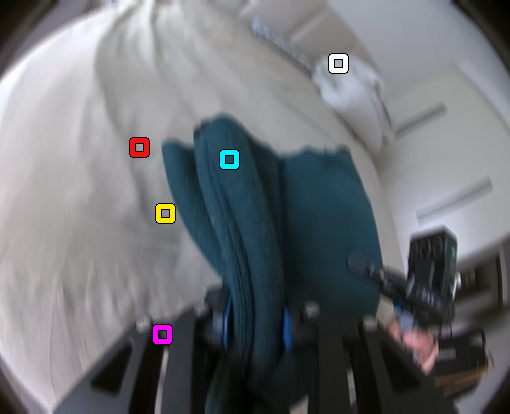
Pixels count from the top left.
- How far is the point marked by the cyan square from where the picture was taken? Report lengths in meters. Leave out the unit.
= 0.079
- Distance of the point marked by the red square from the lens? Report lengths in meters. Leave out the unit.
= 0.168
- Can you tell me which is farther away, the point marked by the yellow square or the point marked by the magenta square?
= point marked by the yellow square
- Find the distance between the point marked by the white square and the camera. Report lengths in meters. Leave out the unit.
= 0.906
